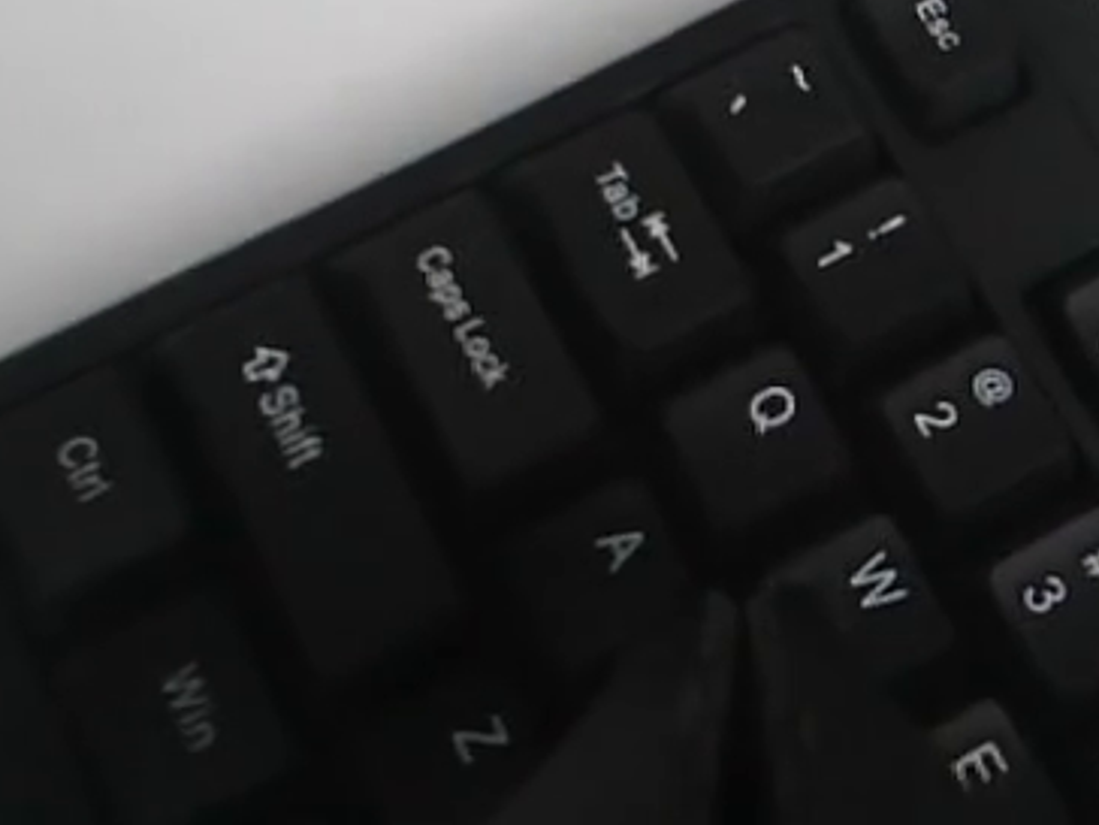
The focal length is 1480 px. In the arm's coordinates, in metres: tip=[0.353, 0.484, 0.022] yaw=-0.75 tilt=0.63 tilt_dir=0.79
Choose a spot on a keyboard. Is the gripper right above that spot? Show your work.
Keyboard: at (880, 297)
Going straight down, the gripper lands at: (730, 776)
Offset right in the image ≈ 0.014 m
Offset up in the image ≈ 0.045 m
Image right, in the arm's axes = (cos(yaw), sin(yaw)) = (cos(-0.75), sin(-0.75)) = (0.732, -0.682)
Image up, in the arm's axes = (-sin(yaw), cos(yaw)) = (0.682, 0.732)
Move = offset right · image right + offset up · image up = 0.014 · (0.732, -0.682) + 0.045 · (0.682, 0.732) = (0.041, 0.023) m
Target = tip + move = (0.353, 0.484) + (0.041, 0.023) = (0.394, 0.507) m
Length of the move = √(0.041² + 0.023²) = 0.047 m
Lined up (within 0.02 m)? 0.047 ≥ 0.02, so no
